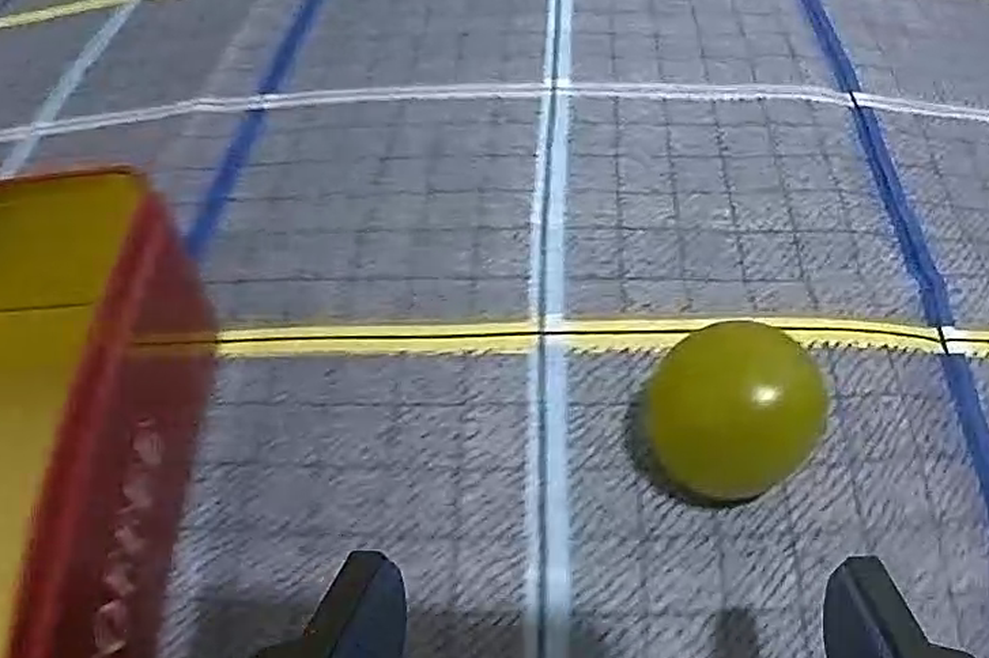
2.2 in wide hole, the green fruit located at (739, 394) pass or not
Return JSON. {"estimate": true}
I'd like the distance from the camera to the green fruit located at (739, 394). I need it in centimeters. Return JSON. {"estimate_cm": 15.8}
